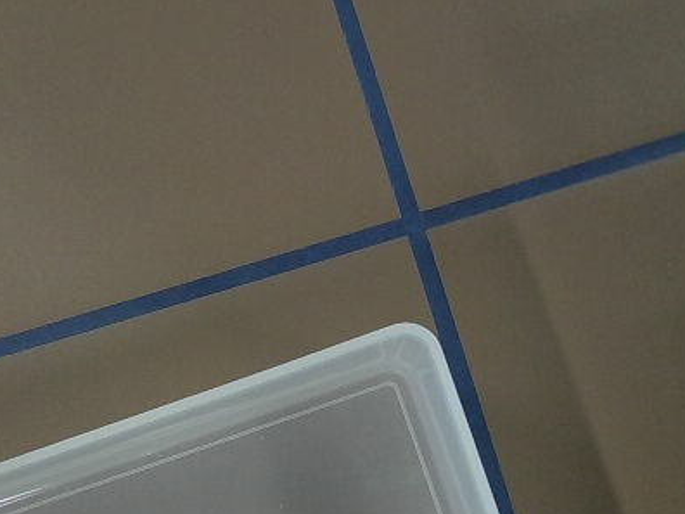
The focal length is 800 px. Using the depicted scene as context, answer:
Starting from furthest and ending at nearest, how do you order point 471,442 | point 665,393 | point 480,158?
point 480,158
point 665,393
point 471,442

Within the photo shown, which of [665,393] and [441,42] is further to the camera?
[441,42]

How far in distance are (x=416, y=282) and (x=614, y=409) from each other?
0.118 meters

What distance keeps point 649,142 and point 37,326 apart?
1.104 feet

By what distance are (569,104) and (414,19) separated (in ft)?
0.313

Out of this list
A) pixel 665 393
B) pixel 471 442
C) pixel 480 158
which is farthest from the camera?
pixel 480 158

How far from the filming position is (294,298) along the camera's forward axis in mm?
420

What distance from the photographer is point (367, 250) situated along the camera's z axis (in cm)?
42.5

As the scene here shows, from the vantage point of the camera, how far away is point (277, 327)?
0.417 m

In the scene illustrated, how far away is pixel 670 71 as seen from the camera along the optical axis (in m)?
0.439

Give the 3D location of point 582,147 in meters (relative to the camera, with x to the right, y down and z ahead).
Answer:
(0.126, -0.057, 0.432)

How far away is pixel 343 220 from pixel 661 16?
0.203m

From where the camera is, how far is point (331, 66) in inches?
17.54

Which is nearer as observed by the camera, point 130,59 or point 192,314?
point 192,314

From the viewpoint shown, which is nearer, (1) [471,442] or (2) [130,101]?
(1) [471,442]

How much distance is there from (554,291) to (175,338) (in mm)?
198

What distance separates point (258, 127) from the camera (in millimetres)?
440

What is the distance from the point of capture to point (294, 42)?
1.473 feet

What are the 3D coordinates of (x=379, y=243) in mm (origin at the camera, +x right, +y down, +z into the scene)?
(19, -7, 425)

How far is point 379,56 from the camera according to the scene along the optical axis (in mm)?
446

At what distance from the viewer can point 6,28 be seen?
455 millimetres

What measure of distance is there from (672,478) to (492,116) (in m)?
0.207

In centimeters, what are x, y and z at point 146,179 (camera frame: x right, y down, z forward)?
(-10.6, -4.2, 43.6)
